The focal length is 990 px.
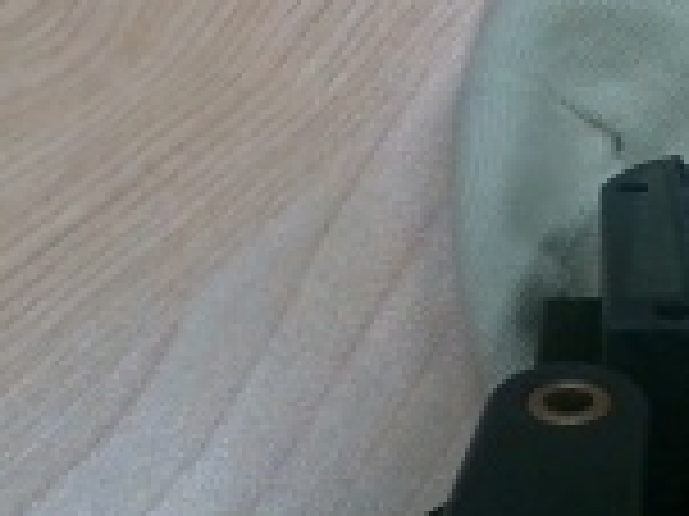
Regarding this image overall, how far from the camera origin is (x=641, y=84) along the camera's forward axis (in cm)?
10.2

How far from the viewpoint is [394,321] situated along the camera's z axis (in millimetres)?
115

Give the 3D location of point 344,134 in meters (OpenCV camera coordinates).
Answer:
(0.000, -0.015, 0.126)

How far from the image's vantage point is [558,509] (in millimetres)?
61

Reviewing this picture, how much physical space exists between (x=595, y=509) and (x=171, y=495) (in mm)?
64

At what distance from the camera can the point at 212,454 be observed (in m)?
0.115

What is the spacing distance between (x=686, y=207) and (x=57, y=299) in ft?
0.245

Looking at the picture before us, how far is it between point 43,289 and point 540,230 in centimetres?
6.1

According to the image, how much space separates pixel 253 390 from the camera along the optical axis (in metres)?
0.116

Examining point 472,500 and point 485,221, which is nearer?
point 472,500

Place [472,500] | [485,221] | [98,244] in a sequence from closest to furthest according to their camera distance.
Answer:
[472,500]
[485,221]
[98,244]

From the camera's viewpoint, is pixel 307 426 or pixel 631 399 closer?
pixel 631 399

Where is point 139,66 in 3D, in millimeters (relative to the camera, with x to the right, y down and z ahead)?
(-25, -25, 137)

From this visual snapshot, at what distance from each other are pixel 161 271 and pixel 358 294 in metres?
0.024

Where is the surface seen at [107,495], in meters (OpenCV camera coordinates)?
(-0.024, 0.025, 0.116)

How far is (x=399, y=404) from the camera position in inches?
4.40

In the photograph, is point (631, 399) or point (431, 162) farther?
point (431, 162)

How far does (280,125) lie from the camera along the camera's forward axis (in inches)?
5.07

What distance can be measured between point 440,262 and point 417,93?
25mm

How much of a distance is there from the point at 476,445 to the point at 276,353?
5.2 cm

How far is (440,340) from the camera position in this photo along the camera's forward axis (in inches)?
4.41

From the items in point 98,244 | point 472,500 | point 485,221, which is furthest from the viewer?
point 98,244

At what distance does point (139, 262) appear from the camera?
12.6cm
